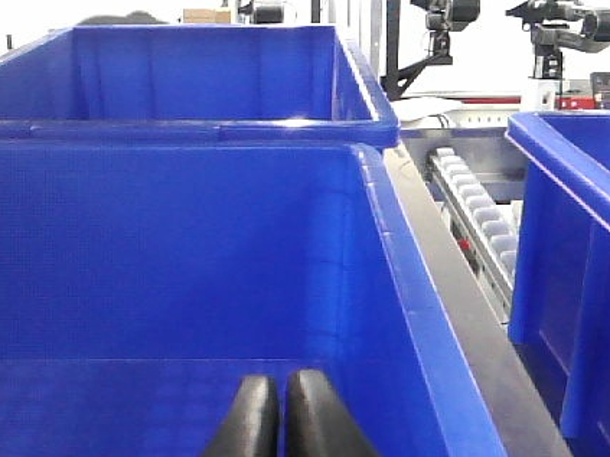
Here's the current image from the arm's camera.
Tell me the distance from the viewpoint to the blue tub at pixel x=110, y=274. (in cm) 47.5 cm
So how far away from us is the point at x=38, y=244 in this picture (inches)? 18.3 in
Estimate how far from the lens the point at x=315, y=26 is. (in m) 0.897 m
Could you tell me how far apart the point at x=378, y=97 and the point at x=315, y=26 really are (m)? 0.391 m
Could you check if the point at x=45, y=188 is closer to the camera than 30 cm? No
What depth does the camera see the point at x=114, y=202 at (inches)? 17.9 in
